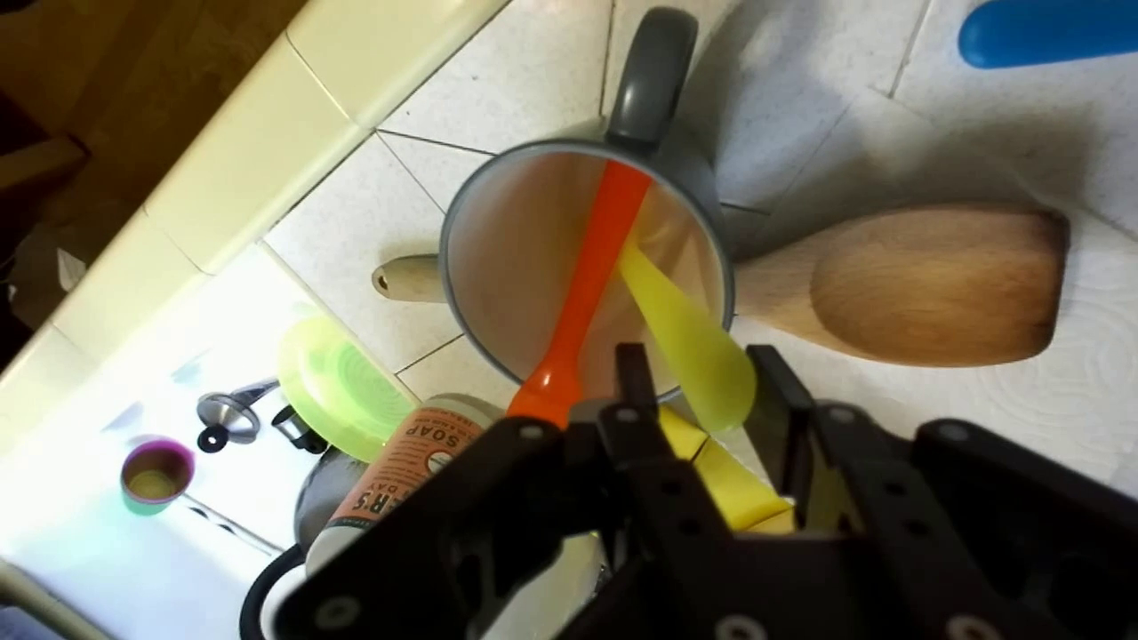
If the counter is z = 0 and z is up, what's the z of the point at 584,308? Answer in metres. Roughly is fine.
0.08
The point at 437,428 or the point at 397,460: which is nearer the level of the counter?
point at 437,428
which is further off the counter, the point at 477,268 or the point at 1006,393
point at 477,268
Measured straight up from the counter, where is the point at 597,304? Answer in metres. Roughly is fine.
0.08
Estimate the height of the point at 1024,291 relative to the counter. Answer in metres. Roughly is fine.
0.04
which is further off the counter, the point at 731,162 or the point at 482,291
point at 482,291
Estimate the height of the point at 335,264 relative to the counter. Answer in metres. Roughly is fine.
0.00
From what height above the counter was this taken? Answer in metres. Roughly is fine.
0.27
